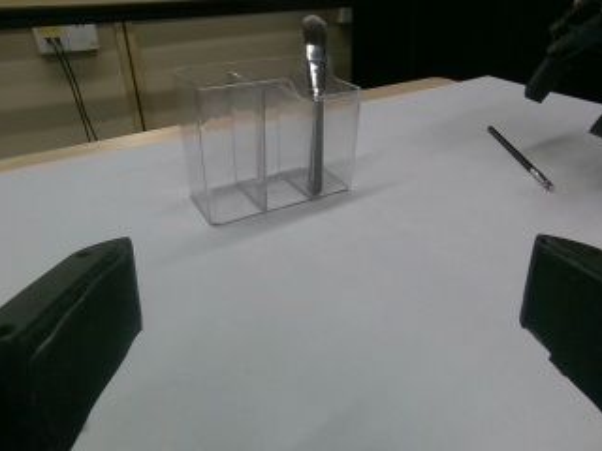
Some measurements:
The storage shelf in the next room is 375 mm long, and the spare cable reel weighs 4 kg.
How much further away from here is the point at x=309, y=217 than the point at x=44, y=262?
53 millimeters farther.
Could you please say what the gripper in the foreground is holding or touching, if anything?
The gripper in the foreground is not holding or touching any object.
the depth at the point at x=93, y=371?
Estimated at 70 millimeters.
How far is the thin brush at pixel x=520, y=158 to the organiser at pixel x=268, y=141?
269 millimeters
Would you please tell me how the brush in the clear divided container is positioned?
Standing upright
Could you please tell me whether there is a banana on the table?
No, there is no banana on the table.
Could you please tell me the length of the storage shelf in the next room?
375 mm
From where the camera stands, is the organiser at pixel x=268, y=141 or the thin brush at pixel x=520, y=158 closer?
The organiser is the nearer one.
